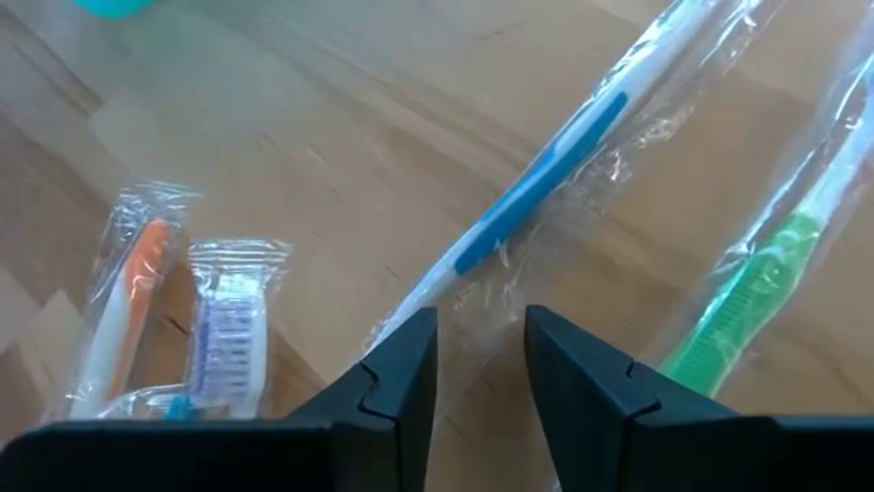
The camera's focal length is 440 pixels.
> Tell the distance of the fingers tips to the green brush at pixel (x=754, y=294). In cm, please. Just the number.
6.1
